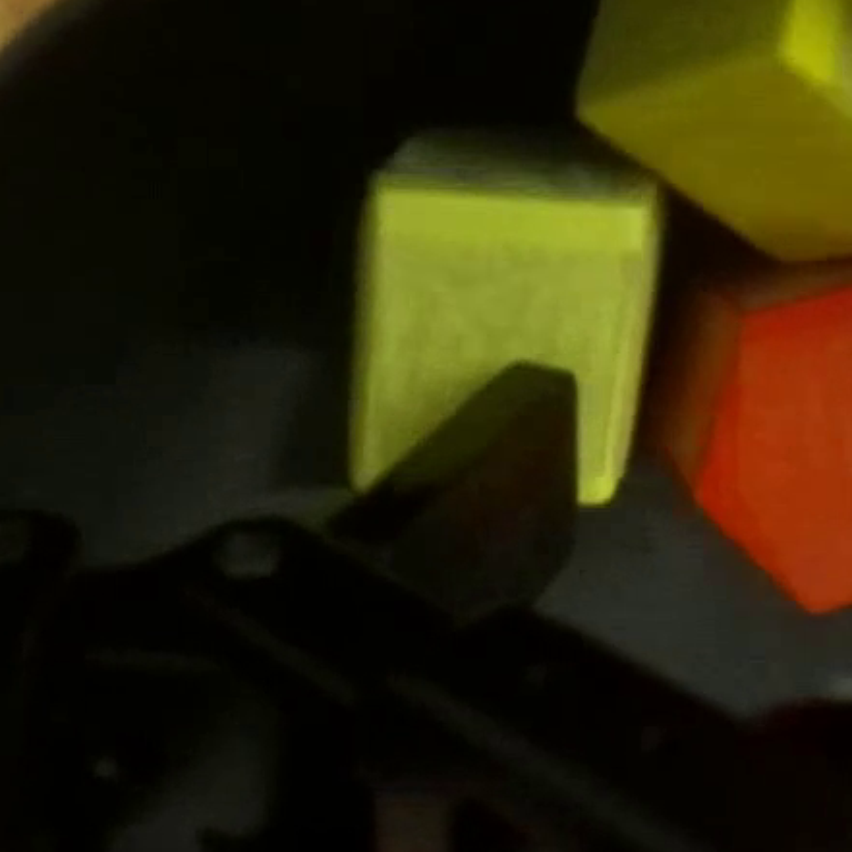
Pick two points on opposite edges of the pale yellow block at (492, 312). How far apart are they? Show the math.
True size ≈ 3.0 cm
Endpoints: (356, 302), (652, 325)
Size in pixels = √((652 − 356)² + (325 − 302)²) = 297 px
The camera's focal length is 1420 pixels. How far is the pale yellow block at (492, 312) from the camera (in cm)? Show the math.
Distance from the camera = focal length × true size / size in pixels = 1420 × 3.0 / 297 = 14.3 cm
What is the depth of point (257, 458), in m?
0.166
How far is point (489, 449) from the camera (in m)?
0.121
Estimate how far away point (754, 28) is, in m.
0.124
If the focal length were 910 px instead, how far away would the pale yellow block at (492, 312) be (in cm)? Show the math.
Distance from the camera = focal length × true size / size in pixels = 910 × 3.0 / 297 = 9.2 cm
